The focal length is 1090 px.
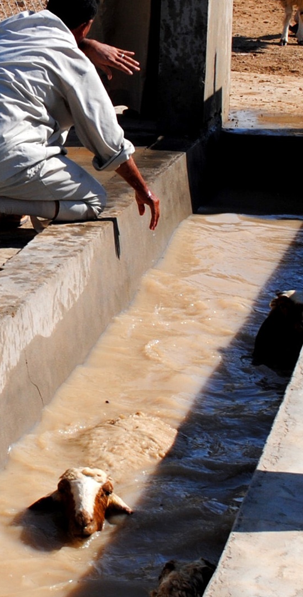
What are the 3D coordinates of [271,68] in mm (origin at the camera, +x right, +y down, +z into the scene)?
(1070, -2049, 9657)

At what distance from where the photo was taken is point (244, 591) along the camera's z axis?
2370 mm

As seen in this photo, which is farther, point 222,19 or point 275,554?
point 222,19

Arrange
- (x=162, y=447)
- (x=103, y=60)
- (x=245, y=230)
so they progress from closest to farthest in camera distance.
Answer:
(x=162, y=447), (x=103, y=60), (x=245, y=230)

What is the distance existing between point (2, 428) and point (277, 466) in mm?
1129

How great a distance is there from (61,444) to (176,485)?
0.44 meters

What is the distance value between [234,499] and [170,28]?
12.0 ft

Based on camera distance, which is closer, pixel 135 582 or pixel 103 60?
pixel 135 582

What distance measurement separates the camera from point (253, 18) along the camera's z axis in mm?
12180

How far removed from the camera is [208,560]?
3010 millimetres

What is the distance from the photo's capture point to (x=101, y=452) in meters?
3.75

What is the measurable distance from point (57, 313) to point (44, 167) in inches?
26.8

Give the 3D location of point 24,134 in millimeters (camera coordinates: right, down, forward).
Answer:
(-517, -665, 4401)

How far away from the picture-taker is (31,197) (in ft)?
15.0

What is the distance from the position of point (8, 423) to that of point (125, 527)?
0.57 meters

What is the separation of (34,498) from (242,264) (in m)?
2.50

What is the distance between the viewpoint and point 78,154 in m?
6.14

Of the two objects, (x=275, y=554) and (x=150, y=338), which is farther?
(x=150, y=338)

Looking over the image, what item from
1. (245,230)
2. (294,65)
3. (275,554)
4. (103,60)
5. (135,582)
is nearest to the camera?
(275,554)

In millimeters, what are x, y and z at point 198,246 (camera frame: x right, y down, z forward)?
(257, -286, 5970)

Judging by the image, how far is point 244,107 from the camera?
7.98 metres

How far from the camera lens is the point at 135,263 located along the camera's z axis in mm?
5274

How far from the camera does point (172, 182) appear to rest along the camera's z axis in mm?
5964
